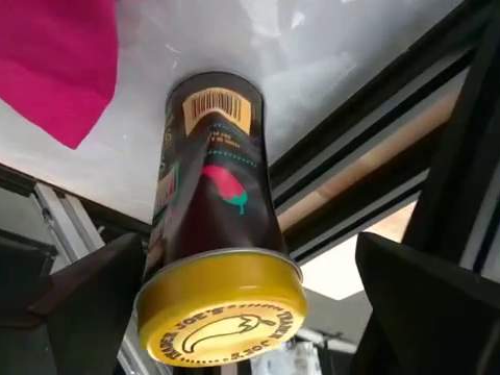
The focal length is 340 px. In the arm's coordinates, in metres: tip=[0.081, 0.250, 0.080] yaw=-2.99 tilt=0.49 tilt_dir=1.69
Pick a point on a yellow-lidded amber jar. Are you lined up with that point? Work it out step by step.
Yellow-lidded amber jar: pixel (215, 220)
Where the gripper would land: (251, 246)
Offset right in the picture ≈ -0.012 m
Offset up in the picture ≈ 0.016 m
Picture right, in the arm's axes = (cos(yaw), sin(yaw)) = (cos(-2.99), sin(-2.99)) = (-0.989, -0.151)
Picture up, in the arm's axes = (-sin(yaw), cos(yaw)) = (0.151, -0.989)
Move = offset right * picture right + offset up * picture up = -0.012 * (-0.989, -0.151) + 0.016 * (0.151, -0.989) = (0.014, -0.014) m
Target = tip + move = (0.081, 0.250) + (0.014, -0.014) = (0.095, 0.236) m
Length of the move = sqrt(0.014^2 + (-0.014)^2) = 0.01980 m
Lined up (within 0.02 m)? 0.01980 < 0.02, so yes
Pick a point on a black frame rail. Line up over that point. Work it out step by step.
Black frame rail: pixel (375, 190)
Where the gripper would land: (251, 246)
Offset right in the picture ≈ 0.082 m
Offset up in the picture ≈ -0.057 m (measured parallel to the ground, though from here the point appears above the landing spot)
Picture right, in the arm's axes = (cos(yaw), sin(yaw)) = (cos(-2.99), sin(-2.99)) = (-0.989, -0.151)
Picture up, in the arm's axes = (-sin(yaw), cos(yaw)) = (0.151, -0.989)
Move = offset right * picture right + offset up * picture up = 0.082 * (-0.989, -0.151) + (-0.057) * (0.151, -0.989) = (-0.090, 0.044) m
Target = tip + move = (0.081, 0.250) + (-0.090, 0.044) = (-0.009, 0.294) m
Length of the move = sqrt((-0.090)^2 + 0.044^2) = 0.100 m
Lined up to begin with (within 0.02 m)? 0.100 >= 0.02, so no
